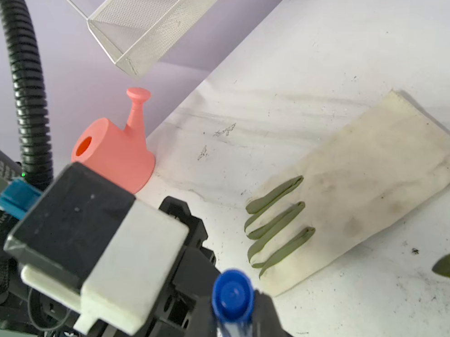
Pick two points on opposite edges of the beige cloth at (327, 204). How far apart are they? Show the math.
Actual size ≈ 25.1 cm
Opposite edges: (252, 259), (437, 125)
Apparent size = √((437 − 252)² + (259 − 125)²) = 228 px
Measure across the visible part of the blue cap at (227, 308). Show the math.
Actual size ≈ 1.1 cm
Opposite edges: (212, 308), (252, 308)
Apparent size = 252 − 212 = 40 px
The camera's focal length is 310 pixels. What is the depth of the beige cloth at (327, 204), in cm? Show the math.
Distance from the camera = focal length × actual size ÷ apparent size = 310 × 25.1 ÷ 228 = 34.1 cm
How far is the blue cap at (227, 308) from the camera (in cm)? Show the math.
Distance from the camera = focal length × actual size ÷ apparent size = 310 × 1.1 ÷ 40 = 8.5 cm
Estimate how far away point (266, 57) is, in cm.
58.4
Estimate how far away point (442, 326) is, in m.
0.252
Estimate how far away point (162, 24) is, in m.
0.470
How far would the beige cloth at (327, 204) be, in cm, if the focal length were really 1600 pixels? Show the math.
Distance from the camera = focal length × actual size ÷ apparent size = 1600 × 25.1 ÷ 228 = 176.1 cm
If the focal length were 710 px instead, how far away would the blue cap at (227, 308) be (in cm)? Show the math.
Distance from the camera = focal length × actual size ÷ apparent size = 710 × 1.1 ÷ 40 = 19.5 cm
